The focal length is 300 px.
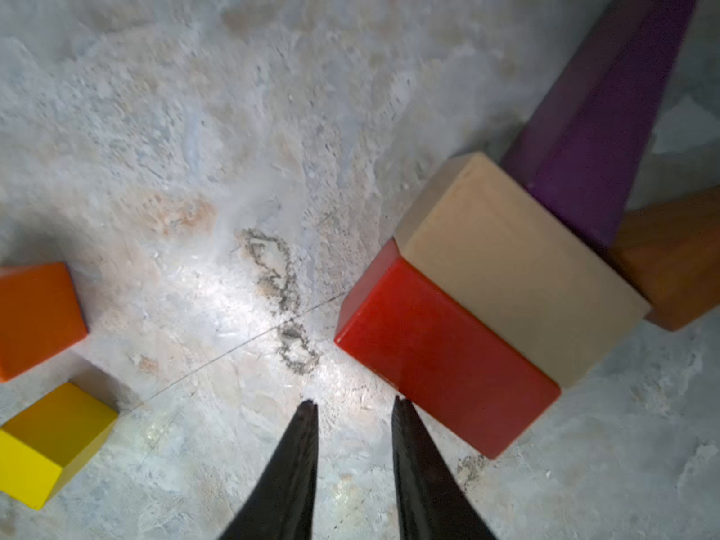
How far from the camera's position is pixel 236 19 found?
0.090 meters

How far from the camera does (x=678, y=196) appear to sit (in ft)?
0.337

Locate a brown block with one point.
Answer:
(700,253)

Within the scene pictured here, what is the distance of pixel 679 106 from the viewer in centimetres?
9.7

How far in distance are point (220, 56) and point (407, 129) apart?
0.062 meters

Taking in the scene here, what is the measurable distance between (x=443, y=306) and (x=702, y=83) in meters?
0.105

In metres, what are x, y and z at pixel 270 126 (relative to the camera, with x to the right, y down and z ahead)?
(-0.029, -0.043, 0.096)

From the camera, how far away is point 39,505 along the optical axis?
10.3 cm

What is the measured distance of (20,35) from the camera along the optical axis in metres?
0.089

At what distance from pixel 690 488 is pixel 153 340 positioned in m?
0.220

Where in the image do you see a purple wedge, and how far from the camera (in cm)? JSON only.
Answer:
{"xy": [597, 122], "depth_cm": 7.5}

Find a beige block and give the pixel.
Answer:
(518,267)

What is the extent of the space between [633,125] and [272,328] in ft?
0.383

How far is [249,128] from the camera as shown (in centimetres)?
9.6

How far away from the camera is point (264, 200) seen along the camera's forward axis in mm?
101

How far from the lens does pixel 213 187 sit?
0.100m

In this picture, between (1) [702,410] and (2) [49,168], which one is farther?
(1) [702,410]

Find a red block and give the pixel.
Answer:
[443,355]

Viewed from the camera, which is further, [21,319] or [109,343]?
[109,343]

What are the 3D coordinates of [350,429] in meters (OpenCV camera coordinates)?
(-0.004, 0.059, 0.121)
